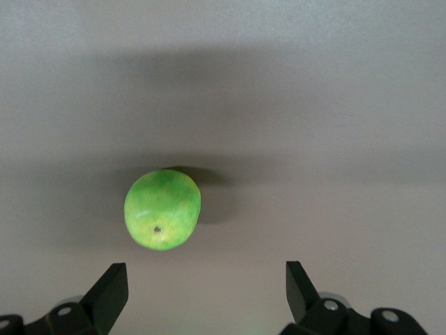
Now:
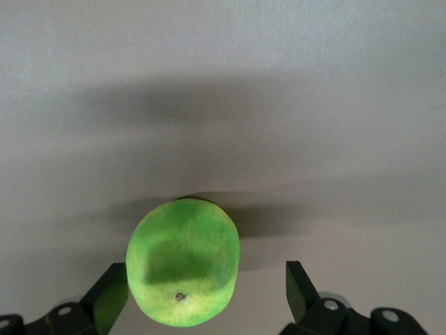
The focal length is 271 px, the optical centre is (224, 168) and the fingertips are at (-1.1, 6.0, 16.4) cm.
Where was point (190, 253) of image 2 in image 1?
[165, 203]
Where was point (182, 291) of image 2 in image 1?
[158, 225]
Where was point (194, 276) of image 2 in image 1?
[166, 216]
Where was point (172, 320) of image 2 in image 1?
[151, 244]
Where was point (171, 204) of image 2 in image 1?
[157, 171]
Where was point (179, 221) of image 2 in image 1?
[160, 183]
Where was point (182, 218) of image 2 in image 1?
[163, 181]
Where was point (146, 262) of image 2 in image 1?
[137, 206]
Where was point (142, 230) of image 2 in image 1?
[136, 186]
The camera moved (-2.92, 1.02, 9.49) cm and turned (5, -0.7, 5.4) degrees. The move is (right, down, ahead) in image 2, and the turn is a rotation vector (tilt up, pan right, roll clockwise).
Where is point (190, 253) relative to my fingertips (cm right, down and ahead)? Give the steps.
Match in image 1: (165, 203)
Lens distortion: small
Without the rotation = (165, 203) rotated by (-5, 0.7, -5.4) degrees = (172, 233)
Shift in y = 233 - 253 = -20 px
Pixels from centre = 233 - 168 = 65 px
Depth = (focal length × move down - pixels from centre × move ahead) / shift = (271 × 1.02 - 65 × 9.49) / (-20) = (276.42 - 616.85) / (-20) = -340.43 / (-20) = 17.0 cm
Right of the camera = (x - centre x) × depth / focal length = (190 - 224) × 17.0 / 271 = -2.1 cm
Down from the camera = (y - centre y) × depth / focal length = (253 - 168) × 17.0 / 271 = 5.3 cm
Offset = (right, down, depth) - fingertips = (-2.1, 5.3, 17.0) - (-1.1, 6.0, 16.4) = (-1.0, -0.7, 0.6) cm
Between the fingers? maybe
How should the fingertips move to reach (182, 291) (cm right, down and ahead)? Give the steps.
Match in image 1: (158, 225)
Lens distortion: small
Without the rotation = (158, 225) rotated by (-5, 0.7, -5.4) degrees = (167, 256)
Shift in y = 256 - 291 = -35 px
Pixels from centre = 256 - 168 = 88 px
Depth = (focal length × move down - pixels from centre × move ahead) / shift = (271 × 1.02 - 88 × 9.49) / (-35) = (276.42 - 835.12) / (-35) = -558.7 / (-35) = 16.0 cm
Right of the camera = (x - centre x) × depth / focal length = (182 - 224) × 16.0 / 271 = -2.5 cm
Down from the camera = (y - centre y) × depth / focal length = (291 - 168) × 16.0 / 271 = 7.3 cm
Offset = (right, down, depth) - fingertips = (-2.5, 7.3, 16.0) - (-1.1, 6.0, 16.4) = (-1.4, 1.3, -0.4) cm
Between the fingers? maybe
